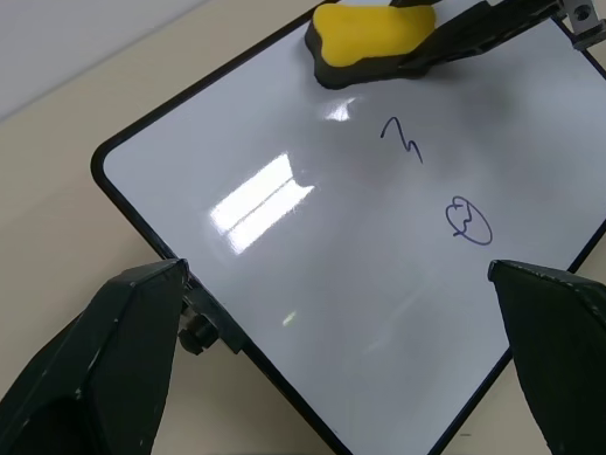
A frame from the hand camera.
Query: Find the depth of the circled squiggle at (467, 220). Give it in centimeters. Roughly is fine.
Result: 23 cm
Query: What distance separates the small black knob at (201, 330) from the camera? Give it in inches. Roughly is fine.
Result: 7 in
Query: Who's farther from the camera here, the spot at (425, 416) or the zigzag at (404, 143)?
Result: The zigzag at (404, 143)
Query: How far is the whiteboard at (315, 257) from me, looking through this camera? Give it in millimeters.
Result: 207 mm
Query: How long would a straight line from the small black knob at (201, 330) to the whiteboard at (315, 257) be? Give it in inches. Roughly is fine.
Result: 2 in
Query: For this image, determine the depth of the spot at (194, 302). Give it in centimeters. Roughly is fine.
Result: 18 cm
